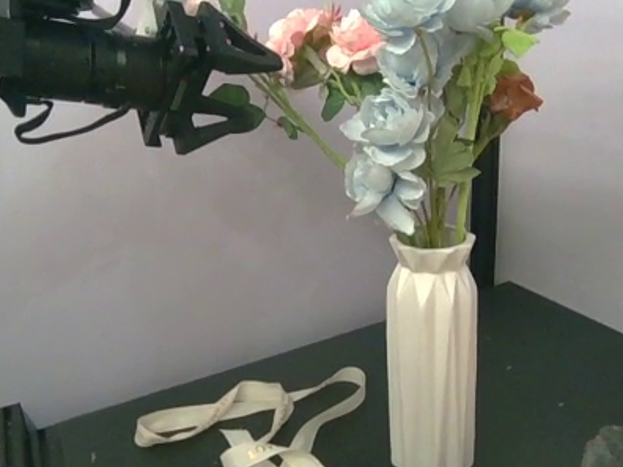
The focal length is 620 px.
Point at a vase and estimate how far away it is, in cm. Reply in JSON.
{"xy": [430, 290], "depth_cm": 51.9}
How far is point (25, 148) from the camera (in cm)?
69.2
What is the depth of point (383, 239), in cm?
93.5
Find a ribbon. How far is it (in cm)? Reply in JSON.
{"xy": [247, 458], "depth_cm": 60.7}
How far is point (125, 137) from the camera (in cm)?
73.3
